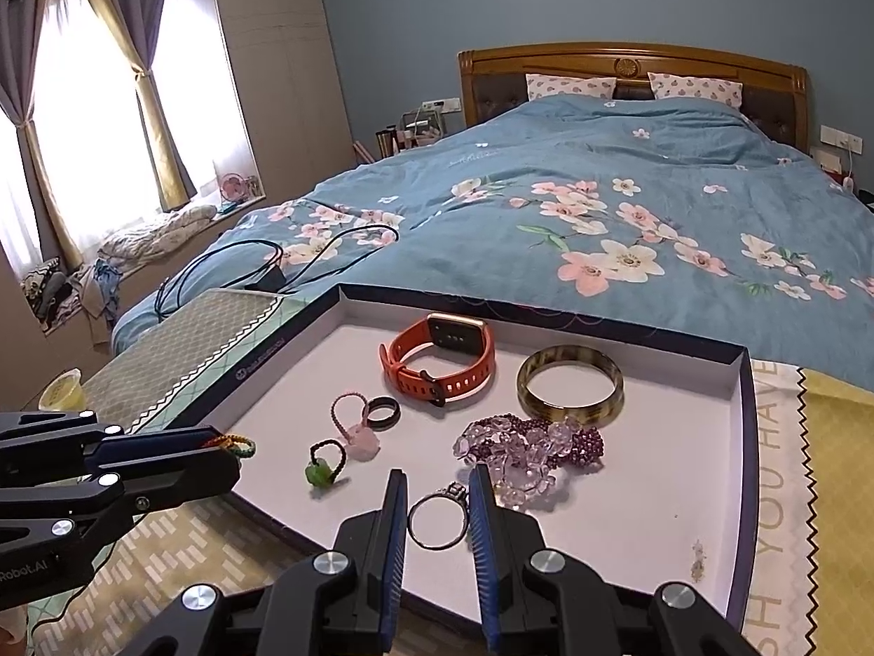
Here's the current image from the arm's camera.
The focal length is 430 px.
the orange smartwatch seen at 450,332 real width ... 6.8 cm
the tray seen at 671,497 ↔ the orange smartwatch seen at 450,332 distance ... 16.9 cm
